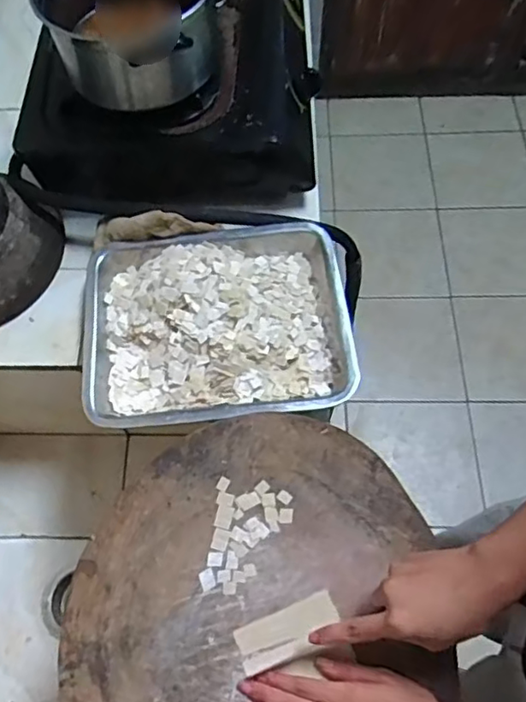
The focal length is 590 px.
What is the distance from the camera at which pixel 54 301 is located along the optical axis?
0.741 metres

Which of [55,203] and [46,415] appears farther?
[46,415]

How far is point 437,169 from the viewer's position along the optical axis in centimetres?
172.7

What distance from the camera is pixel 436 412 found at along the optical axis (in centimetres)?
145.8

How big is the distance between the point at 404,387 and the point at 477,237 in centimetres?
49.7

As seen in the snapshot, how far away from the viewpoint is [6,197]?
2.351 ft

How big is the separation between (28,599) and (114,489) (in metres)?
0.191

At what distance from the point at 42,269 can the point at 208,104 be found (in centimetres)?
29.0

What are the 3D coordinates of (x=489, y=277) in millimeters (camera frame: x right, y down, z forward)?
(593, -196, 1593)

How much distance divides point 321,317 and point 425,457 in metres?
0.823

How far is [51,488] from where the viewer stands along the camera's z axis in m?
0.909

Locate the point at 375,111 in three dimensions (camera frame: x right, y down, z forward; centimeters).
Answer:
(34.5, -73.8, 181.7)

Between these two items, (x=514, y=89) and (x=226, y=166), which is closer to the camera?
(x=226, y=166)

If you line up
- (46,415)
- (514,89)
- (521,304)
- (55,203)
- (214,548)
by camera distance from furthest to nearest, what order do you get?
1. (514,89)
2. (521,304)
3. (46,415)
4. (55,203)
5. (214,548)

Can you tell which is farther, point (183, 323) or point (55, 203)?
point (55, 203)

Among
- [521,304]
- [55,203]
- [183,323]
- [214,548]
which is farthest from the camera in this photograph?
[521,304]

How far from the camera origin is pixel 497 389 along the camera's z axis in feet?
4.838

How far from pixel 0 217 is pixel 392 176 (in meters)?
1.300

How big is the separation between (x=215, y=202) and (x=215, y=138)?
102 mm

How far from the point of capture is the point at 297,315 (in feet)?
2.278

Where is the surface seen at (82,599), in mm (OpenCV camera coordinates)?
(-166, 228, 545)

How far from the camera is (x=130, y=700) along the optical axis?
51.3cm

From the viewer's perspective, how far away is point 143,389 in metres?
0.673
